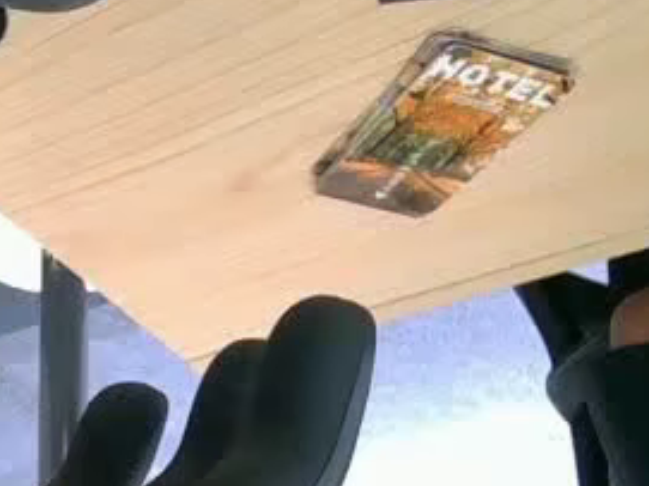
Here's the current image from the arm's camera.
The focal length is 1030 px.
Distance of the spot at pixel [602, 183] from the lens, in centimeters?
36.2

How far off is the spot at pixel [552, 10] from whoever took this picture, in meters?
0.300

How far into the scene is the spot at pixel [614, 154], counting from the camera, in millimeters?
351

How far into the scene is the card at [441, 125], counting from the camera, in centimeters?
32.8

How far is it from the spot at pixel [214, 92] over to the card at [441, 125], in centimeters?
6.9

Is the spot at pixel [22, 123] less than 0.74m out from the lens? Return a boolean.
true

